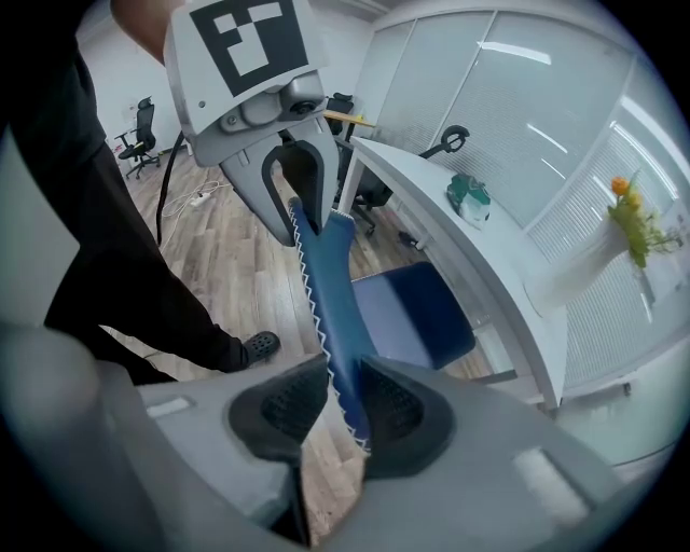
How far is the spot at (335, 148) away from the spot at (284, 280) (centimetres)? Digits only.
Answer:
90.7
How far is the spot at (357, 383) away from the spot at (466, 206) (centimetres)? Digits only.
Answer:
40.4
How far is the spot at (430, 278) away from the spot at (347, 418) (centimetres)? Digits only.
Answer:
62.7
